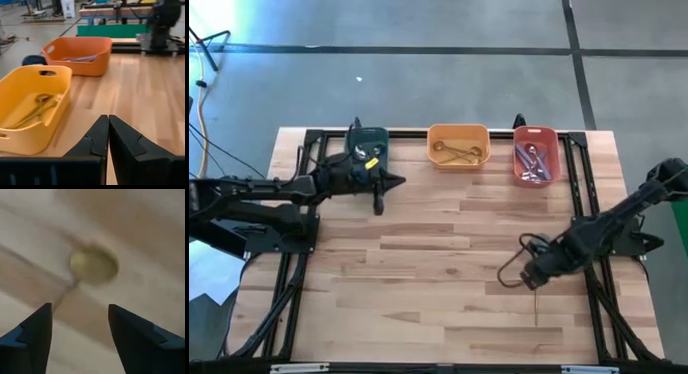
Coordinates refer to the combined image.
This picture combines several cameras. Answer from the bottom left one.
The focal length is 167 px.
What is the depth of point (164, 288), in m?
0.14
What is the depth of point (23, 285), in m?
0.16
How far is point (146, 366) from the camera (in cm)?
6.5
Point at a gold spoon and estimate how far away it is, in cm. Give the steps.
Pixel: (90, 267)
Endpoints: (73, 272), (114, 258)
Size in pixels = √((114 − 73)² + (272 − 258)²) = 43 px
Real size ≈ 3.7 cm
Distance from the camera = focal length × real size ÷ size in pixels = 167 × 3.7 ÷ 43 = 14.4 cm
